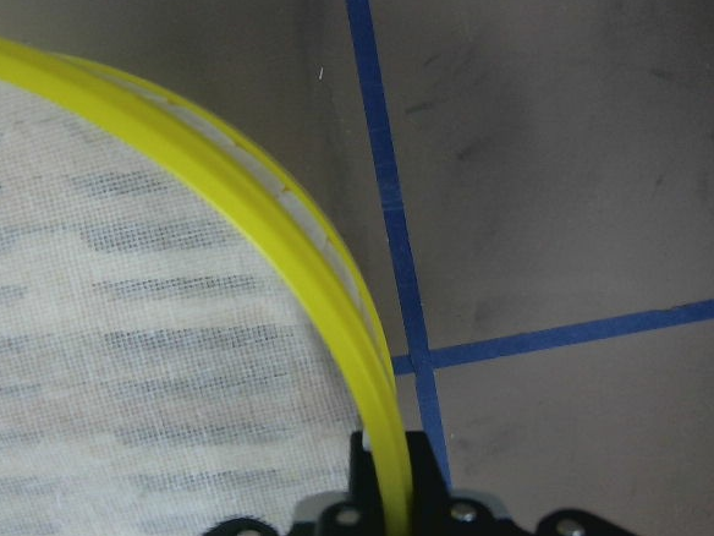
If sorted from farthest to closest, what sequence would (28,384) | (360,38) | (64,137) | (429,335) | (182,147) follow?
(429,335) > (360,38) > (28,384) > (64,137) > (182,147)

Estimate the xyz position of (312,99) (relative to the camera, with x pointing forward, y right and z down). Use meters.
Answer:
(0.255, -0.020, -0.077)

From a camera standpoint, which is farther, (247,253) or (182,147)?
(247,253)

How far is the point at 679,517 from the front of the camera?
300mm

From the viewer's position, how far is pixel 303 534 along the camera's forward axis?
115mm

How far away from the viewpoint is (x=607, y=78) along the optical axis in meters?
0.255

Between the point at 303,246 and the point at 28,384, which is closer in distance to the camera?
the point at 303,246

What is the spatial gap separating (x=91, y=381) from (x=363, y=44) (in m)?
0.178

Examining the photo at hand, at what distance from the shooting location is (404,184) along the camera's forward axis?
0.865 ft

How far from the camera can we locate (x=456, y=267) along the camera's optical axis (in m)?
0.272

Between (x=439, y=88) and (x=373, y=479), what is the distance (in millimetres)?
183

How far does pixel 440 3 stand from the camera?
248mm

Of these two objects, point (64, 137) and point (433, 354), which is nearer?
point (64, 137)

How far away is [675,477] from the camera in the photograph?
0.969 feet

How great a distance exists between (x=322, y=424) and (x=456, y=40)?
180mm

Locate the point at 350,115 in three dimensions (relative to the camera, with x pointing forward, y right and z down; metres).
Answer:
(0.257, -0.003, -0.070)

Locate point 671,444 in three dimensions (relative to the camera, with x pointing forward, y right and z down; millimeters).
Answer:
(292, 161, 90)

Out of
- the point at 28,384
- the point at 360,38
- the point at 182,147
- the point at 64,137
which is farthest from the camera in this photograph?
the point at 360,38

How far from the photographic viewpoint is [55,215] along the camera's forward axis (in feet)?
0.506

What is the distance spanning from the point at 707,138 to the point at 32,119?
0.274 metres

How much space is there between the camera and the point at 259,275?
0.154 m

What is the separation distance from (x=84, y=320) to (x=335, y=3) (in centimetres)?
17.2

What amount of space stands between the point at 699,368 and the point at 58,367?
285mm
